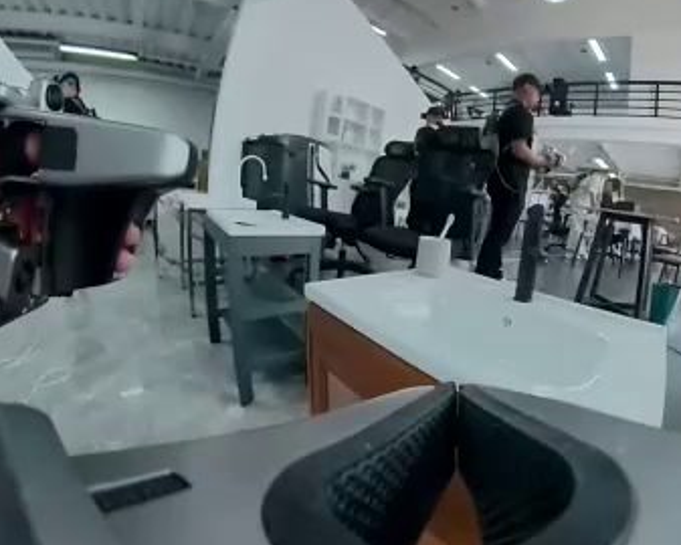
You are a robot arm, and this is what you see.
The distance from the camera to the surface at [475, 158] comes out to 1.68 m.
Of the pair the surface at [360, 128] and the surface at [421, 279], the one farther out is the surface at [360, 128].
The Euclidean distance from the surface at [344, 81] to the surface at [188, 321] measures 3.52 m.
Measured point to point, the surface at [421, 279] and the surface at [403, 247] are 0.78 m apart.
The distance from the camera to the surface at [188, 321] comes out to 2.35 m.
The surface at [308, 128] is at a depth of 3.85 m.
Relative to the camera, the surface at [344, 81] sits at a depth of 3.86 m.
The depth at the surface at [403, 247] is 1.51 m.
